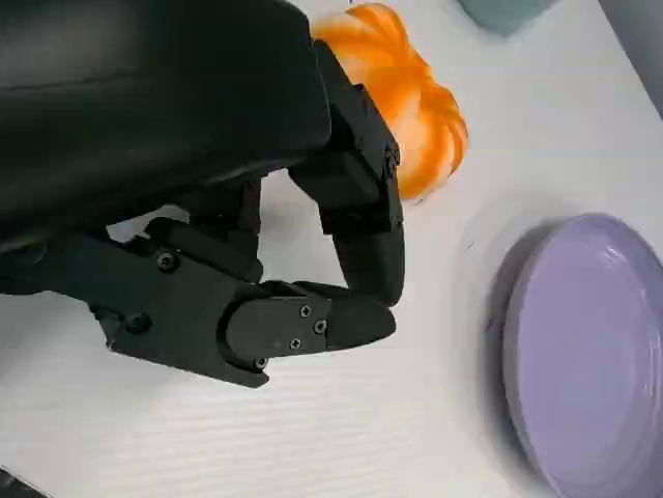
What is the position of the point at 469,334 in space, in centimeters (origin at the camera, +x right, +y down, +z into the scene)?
(8.1, 5.1, 24.8)

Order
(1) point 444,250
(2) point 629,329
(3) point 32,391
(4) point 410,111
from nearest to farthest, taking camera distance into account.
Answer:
(3) point 32,391 < (4) point 410,111 < (1) point 444,250 < (2) point 629,329

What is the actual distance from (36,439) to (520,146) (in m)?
0.314

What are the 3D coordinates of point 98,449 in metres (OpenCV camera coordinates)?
(-0.093, 0.078, 0.158)

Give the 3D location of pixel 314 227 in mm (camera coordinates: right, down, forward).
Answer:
(-12, -12, 211)

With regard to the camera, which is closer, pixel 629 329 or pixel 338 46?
pixel 338 46

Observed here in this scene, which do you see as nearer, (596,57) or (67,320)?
(67,320)

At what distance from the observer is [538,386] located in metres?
0.269

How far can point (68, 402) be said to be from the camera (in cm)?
15.6

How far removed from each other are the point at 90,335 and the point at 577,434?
1.001 feet

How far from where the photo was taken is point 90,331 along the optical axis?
6.37 inches

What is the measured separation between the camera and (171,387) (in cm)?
17.3

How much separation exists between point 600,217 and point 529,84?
0.365ft

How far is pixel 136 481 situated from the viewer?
6.40 inches

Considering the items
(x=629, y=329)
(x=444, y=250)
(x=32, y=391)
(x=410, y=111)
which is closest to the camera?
(x=32, y=391)

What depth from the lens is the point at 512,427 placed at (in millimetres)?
255

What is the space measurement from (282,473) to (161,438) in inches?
2.27

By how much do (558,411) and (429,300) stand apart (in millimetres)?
132

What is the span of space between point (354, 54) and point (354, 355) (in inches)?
5.81

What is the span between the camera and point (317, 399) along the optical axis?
0.200 meters

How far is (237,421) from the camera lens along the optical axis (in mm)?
183

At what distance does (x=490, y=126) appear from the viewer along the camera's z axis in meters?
0.277
